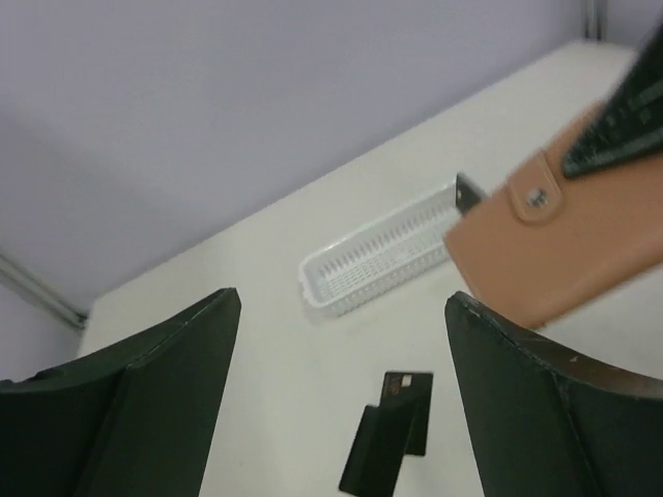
As the wrist camera sees it, which direction, left or right, brings the gripper toward contact with the wallet? Return JSON. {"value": "right"}
Sideways bump of the wallet with the gripper: leading edge is right or left, camera view? Return JSON. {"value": "right"}
